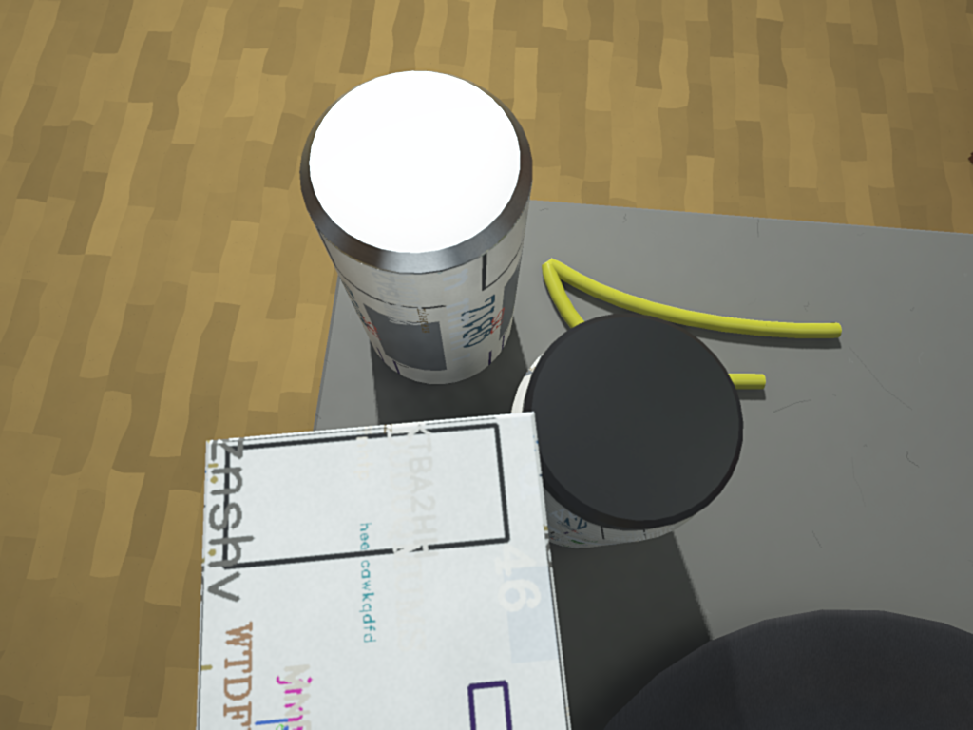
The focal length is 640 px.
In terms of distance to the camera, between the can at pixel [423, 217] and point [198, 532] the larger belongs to point [198, 532].
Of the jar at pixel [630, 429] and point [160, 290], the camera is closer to the jar at pixel [630, 429].
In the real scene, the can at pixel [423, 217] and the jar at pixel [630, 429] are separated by 8 cm, point to point.
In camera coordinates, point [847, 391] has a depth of 29 cm.
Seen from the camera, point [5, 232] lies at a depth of 118 cm.
